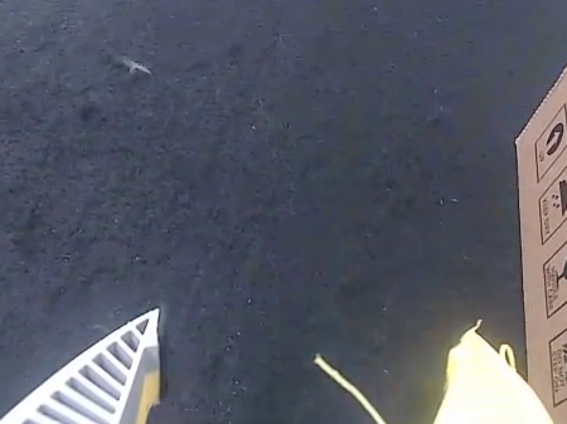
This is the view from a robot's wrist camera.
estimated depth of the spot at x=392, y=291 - 212 millimeters
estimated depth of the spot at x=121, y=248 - 201 millimeters
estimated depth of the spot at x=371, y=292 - 210 millimeters
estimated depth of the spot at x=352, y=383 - 192 millimeters
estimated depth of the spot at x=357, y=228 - 222 millimeters
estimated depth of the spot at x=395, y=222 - 226 millimeters
